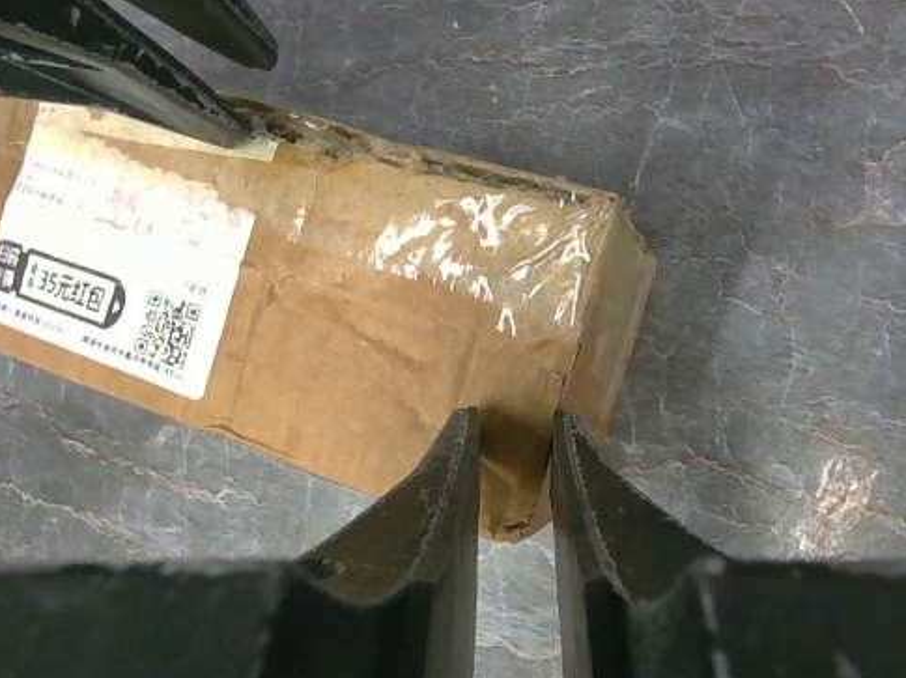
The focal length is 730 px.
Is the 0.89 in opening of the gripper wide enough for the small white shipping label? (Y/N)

N

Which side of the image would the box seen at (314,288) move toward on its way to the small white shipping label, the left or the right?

left

